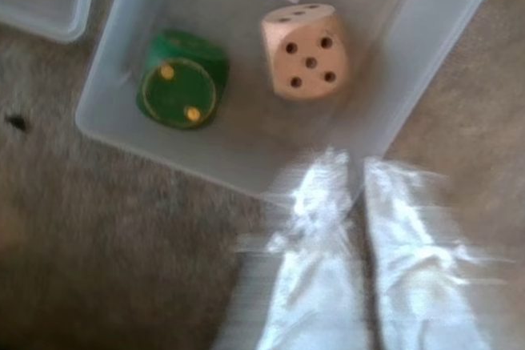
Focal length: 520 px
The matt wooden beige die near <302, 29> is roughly 2.0 in across.
